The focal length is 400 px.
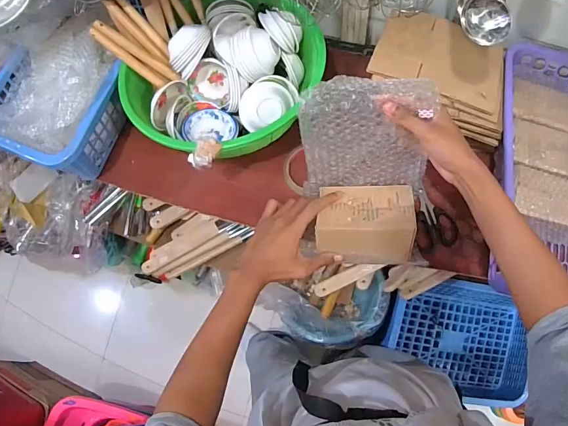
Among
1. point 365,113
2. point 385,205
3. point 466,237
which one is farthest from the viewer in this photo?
point 466,237

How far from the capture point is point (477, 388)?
974 mm

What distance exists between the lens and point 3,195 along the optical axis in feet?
3.341

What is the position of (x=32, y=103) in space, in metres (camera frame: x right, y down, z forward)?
(-0.465, -0.181, 0.613)

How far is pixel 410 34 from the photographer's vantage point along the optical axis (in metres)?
0.587

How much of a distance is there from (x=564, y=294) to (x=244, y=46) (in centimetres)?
56.2

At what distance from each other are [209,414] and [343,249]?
280 mm

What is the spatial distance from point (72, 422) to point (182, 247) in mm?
740

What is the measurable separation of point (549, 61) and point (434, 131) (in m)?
0.410

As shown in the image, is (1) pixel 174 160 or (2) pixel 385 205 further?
(1) pixel 174 160

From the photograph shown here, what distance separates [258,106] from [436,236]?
0.352 m

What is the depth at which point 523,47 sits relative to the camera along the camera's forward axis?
1.944ft

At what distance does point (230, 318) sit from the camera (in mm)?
471

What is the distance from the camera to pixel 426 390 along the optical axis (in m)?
0.458

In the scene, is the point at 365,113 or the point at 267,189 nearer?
the point at 365,113

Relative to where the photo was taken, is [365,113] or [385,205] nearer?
[365,113]

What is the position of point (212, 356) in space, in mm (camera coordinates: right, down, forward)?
(-81, 165, 434)

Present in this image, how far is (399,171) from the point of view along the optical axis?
54.0cm

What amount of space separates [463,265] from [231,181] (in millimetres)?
418

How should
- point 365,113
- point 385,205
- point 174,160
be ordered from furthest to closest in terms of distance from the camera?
1. point 174,160
2. point 385,205
3. point 365,113

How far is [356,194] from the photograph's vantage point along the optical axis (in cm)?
55.2

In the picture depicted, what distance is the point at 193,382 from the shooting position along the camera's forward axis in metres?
0.409

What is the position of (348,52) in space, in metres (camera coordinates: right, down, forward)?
(0.134, -0.333, 0.787)
